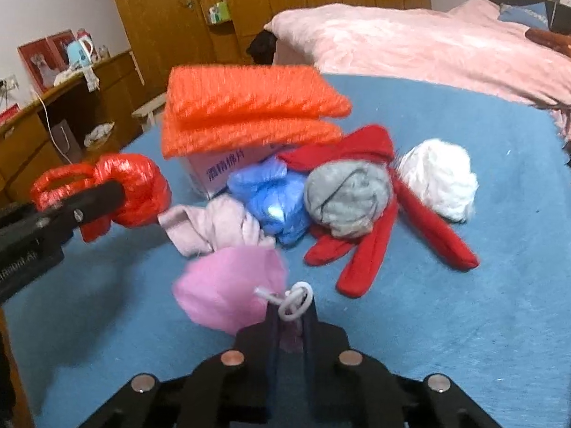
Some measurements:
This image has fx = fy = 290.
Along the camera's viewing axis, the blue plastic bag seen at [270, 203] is 0.17m out.
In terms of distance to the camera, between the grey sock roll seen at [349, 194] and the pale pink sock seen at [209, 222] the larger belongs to the pale pink sock.
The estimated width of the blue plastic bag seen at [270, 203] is 0.05m.
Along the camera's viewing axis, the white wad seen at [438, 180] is 0.17m out.
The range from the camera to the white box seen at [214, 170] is 0.22m.
